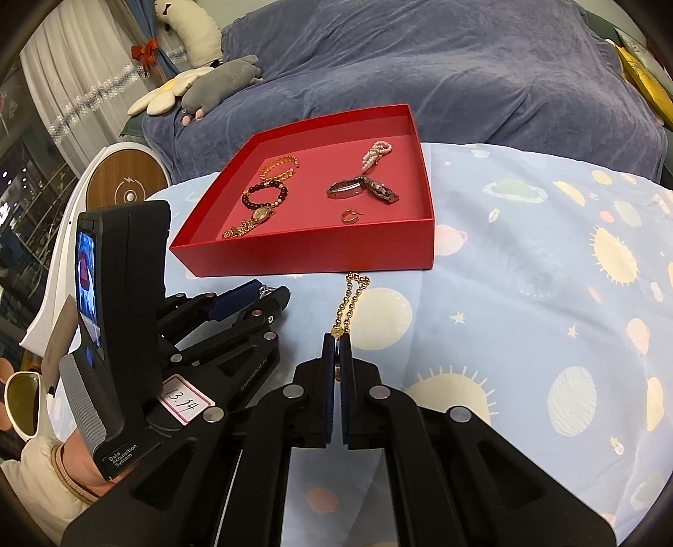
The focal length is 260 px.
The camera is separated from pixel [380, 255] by 7.2 in.
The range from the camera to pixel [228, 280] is 9.5 in.
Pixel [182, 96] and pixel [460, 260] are 54.2 in apart.
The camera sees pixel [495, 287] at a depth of 6.5 in.
